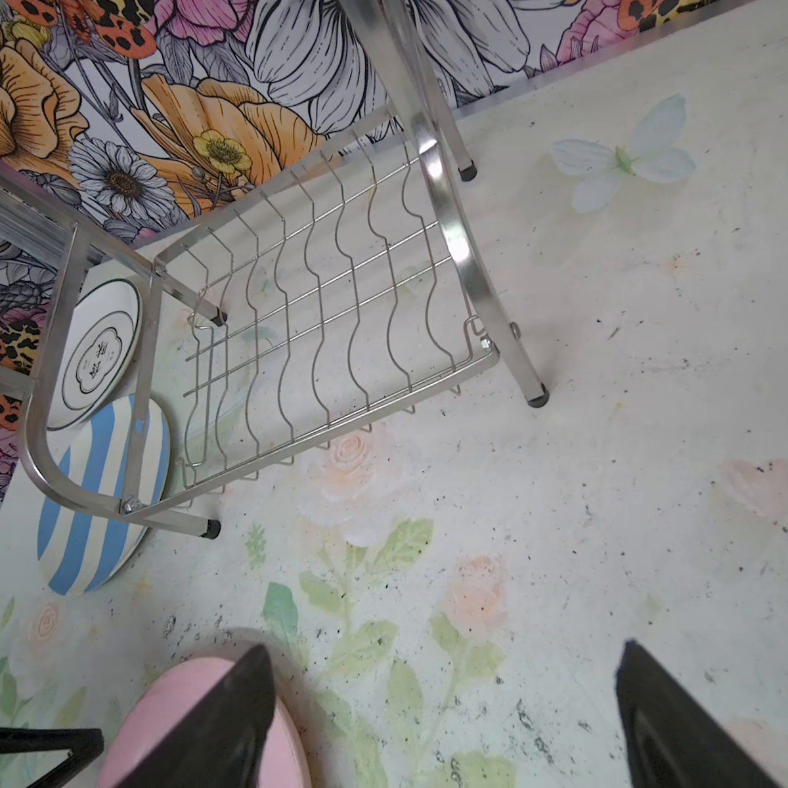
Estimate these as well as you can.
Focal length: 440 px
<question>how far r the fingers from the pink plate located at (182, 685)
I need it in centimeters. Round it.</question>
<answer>Around 34 cm.</answer>
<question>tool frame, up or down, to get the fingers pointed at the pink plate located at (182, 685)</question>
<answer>Down.</answer>
